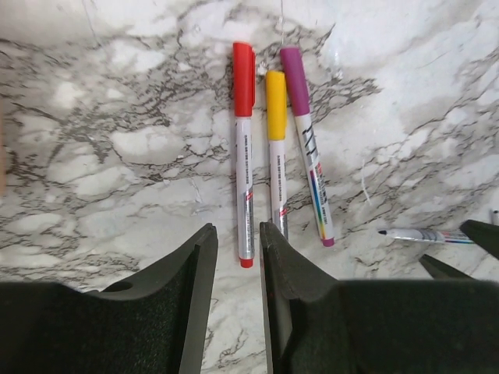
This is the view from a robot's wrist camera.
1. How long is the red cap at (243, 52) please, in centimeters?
4.1 cm.
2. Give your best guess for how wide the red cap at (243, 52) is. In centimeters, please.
1.2 cm.
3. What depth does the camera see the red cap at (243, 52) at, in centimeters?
17.4 cm.
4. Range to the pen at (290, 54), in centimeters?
18.4 cm.
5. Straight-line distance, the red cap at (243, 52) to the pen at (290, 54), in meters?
0.030 m.
